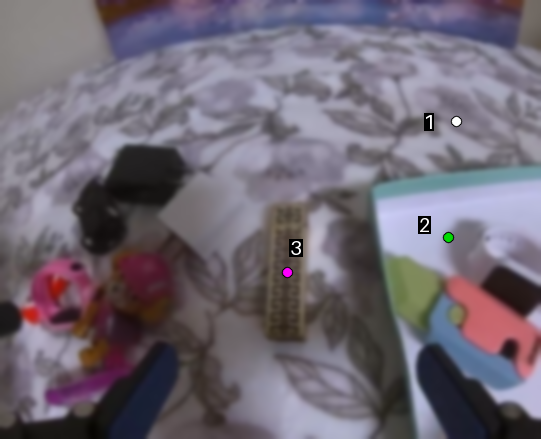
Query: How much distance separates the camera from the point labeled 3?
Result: roughly 16.4 cm
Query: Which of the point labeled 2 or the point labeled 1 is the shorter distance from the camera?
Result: the point labeled 2
